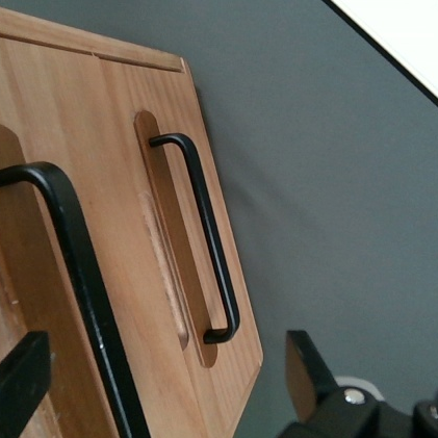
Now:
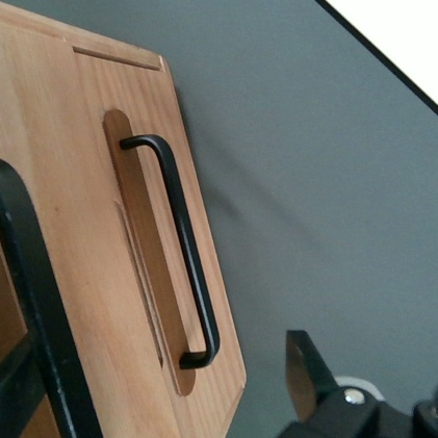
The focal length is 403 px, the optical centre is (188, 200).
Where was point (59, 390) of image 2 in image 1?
[101, 346]
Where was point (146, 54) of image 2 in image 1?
[169, 57]
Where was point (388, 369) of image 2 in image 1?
[396, 349]
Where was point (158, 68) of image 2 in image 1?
[180, 69]
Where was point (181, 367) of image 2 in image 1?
[205, 342]
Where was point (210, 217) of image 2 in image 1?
[228, 207]
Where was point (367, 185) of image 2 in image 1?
[375, 177]
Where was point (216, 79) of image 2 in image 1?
[233, 79]
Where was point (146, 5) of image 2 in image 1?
[167, 11]
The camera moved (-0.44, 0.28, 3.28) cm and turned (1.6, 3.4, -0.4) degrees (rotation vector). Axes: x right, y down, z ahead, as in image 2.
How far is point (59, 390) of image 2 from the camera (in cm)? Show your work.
Same point in image 1: (101, 346)
Lens distortion: small
Without the rotation = (101, 346) rotated by (-1.6, -3.4, 0.4) degrees = (73, 360)
Parallax in y = 360 - 390 = -30 px
Pixels from centre = 360 - 200 = 160 px
Depth = (focal length * move down - pixels from centre * move ahead) / parallax = (403 * 0.28 - 160 * 3.28) / (-30) = (112.84 - 524.8) / (-30) = -411.96 / (-30) = 13.7 cm
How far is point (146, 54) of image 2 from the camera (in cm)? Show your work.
Same point in image 1: (169, 57)
Lens distortion: small
Without the rotation = (169, 57) rotated by (-1.6, -3.4, 0.4) degrees = (146, 69)
Parallax in y = 69 - 54 = 15 px
Pixels from centre = 69 - 200 = -131 px
Depth = (focal length * move down - pixels from centre * move ahead) / parallax = (403 * 0.28 - (-131) * 3.28) / 15 = (112.84 - (-429.68)) / 15 = 542.52 / 15 = 36.2 cm
